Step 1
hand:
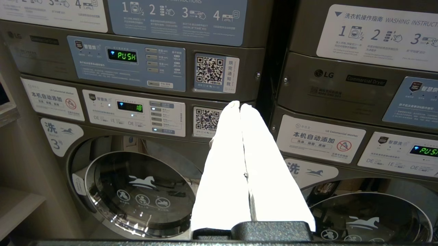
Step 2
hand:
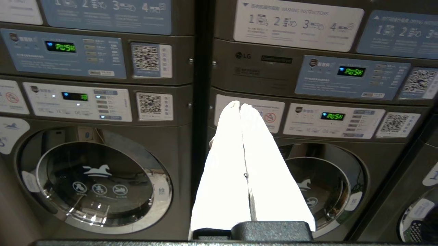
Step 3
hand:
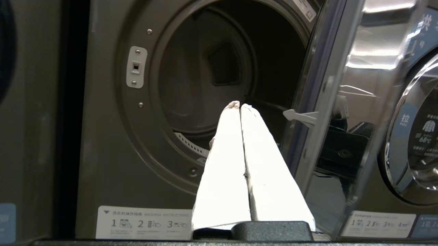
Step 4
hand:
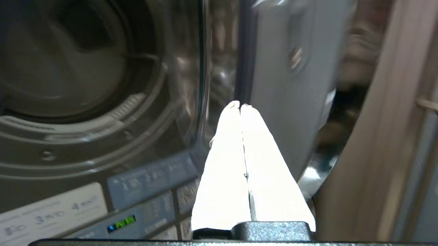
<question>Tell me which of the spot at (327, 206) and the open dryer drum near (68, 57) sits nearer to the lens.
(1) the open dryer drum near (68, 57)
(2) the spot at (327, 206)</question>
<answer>1</answer>
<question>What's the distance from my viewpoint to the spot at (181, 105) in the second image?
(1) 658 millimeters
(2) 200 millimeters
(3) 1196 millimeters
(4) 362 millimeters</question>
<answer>1</answer>
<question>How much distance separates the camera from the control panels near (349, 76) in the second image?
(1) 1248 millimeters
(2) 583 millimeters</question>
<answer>2</answer>
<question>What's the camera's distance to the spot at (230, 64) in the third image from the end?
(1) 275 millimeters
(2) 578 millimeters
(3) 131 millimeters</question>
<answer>2</answer>
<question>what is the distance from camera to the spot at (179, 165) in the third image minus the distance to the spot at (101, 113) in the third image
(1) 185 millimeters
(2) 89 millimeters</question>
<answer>2</answer>
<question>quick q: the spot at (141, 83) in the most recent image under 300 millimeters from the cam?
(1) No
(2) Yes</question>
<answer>1</answer>
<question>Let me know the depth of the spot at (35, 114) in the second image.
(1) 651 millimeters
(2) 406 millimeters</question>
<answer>1</answer>
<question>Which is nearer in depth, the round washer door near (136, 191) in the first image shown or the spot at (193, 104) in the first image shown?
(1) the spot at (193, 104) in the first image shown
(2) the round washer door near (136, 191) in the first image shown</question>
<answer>1</answer>
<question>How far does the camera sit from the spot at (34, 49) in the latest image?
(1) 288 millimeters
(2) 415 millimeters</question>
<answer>2</answer>
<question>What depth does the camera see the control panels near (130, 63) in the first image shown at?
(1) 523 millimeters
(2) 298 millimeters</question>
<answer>1</answer>
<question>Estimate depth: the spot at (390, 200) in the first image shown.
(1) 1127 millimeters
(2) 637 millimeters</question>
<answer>2</answer>
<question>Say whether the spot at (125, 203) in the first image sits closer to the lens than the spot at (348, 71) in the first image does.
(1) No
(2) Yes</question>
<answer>1</answer>
